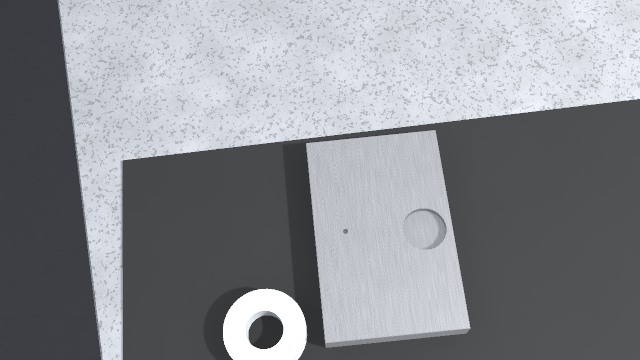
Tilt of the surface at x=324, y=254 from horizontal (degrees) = 0
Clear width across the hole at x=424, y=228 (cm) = 4
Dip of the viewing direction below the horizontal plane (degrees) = 67
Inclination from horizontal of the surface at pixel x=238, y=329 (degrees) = 0
